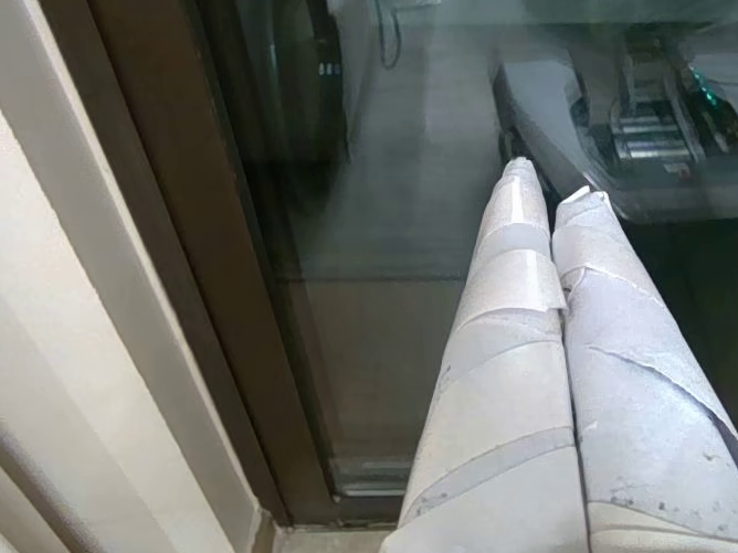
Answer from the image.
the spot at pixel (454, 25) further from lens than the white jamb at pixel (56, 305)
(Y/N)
N.
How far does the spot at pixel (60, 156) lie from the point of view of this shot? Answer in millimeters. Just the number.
589
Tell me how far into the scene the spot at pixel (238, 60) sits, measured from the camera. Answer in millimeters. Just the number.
591
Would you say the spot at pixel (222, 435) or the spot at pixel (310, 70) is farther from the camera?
spot at pixel (222, 435)
